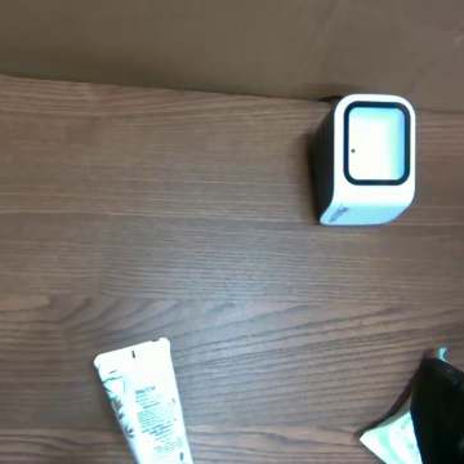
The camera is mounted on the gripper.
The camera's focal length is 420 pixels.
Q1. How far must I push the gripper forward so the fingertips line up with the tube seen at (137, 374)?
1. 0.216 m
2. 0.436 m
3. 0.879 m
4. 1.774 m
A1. 1

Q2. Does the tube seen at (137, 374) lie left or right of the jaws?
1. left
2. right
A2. 1

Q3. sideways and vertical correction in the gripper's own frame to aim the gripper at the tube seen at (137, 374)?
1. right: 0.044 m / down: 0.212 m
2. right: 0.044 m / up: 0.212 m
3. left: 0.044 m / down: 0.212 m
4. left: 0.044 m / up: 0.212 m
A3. 3

